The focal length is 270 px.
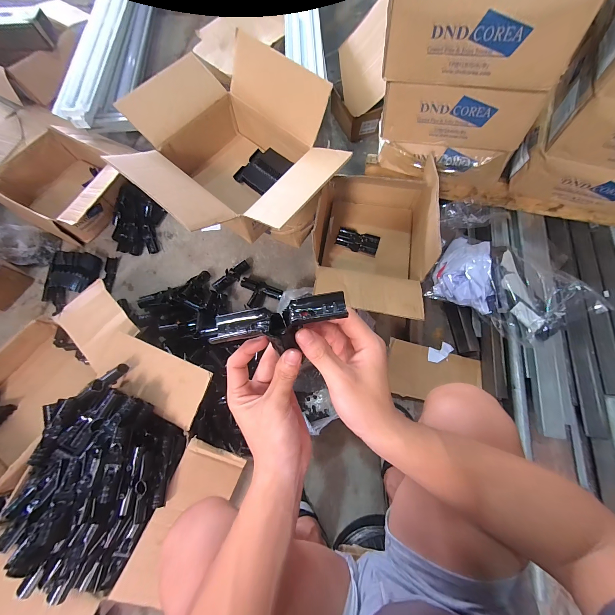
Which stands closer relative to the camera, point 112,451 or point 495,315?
point 112,451

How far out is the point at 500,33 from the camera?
44.5 centimetres

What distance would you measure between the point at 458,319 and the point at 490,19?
0.621m

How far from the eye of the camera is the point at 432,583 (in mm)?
382

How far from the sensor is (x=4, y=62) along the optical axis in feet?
3.542

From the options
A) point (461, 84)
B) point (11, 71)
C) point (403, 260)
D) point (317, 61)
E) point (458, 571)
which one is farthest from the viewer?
point (11, 71)

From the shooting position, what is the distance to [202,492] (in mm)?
590

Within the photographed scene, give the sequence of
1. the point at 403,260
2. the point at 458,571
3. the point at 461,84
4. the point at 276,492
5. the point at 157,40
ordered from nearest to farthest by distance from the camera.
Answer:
the point at 276,492
the point at 458,571
the point at 461,84
the point at 403,260
the point at 157,40

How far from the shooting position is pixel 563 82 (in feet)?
2.062

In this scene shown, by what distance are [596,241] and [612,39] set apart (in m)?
0.504

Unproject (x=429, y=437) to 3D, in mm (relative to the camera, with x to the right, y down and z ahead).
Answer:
(115, 122, 255)

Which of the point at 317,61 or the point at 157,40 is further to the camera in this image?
the point at 157,40

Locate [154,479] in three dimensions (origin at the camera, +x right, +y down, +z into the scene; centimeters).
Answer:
(-30.4, 34.2, 54.0)

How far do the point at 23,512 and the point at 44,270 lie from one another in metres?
0.734

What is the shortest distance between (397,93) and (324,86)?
16.0cm

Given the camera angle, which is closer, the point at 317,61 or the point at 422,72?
the point at 422,72

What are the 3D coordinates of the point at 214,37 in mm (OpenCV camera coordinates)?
(-366, -1064, 1070)

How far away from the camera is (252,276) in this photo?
88.1cm

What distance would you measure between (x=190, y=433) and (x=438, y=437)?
53.9 centimetres

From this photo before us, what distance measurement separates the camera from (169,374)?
0.623m

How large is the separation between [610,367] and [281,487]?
2.946ft

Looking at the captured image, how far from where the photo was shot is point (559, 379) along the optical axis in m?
0.667

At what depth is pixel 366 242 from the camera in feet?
2.771
